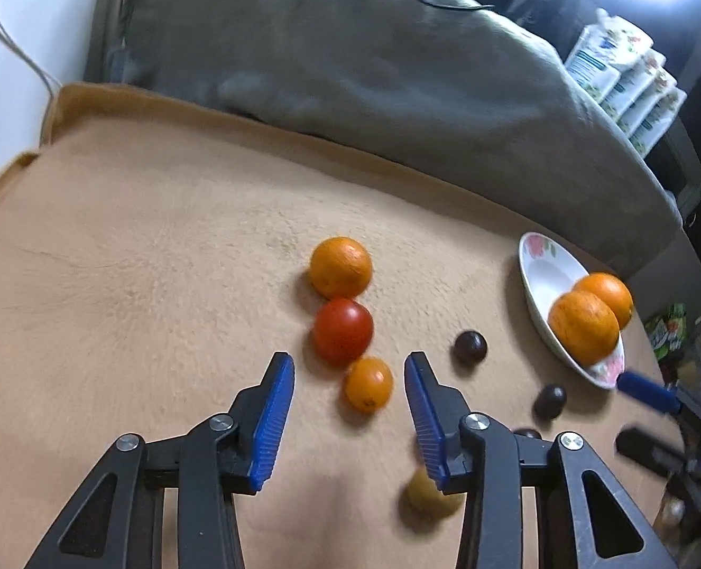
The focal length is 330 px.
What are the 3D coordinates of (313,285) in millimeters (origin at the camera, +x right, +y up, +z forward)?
(-21, -1, 184)

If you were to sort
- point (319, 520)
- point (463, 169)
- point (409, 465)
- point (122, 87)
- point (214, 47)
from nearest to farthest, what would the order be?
point (319, 520)
point (409, 465)
point (122, 87)
point (214, 47)
point (463, 169)

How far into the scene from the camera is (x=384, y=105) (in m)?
0.23

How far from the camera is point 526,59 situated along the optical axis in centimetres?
20.5

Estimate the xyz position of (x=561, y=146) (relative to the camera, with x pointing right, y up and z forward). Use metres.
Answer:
(0.214, 0.139, 0.258)

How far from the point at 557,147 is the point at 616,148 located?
4.05 inches

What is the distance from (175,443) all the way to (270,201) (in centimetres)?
17.6

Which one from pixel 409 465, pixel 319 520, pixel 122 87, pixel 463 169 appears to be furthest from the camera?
pixel 463 169

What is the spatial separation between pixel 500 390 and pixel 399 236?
13.6 centimetres

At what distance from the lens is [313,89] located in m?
0.22

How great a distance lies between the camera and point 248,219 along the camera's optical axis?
197 mm

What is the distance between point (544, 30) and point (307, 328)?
0.49m

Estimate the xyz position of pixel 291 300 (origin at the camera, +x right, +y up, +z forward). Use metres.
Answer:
(-0.033, -0.009, 0.177)

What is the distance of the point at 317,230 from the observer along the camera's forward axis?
21.6cm

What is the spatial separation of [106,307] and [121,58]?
22.1 cm

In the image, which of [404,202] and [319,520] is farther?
[404,202]

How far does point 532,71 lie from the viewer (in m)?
0.21

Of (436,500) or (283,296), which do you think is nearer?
(436,500)

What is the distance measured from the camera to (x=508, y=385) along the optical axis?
201 millimetres

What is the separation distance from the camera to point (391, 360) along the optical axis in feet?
0.59

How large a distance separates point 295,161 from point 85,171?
6.59 inches

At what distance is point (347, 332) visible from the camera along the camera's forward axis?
0.15 m

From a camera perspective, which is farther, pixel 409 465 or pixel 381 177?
pixel 381 177
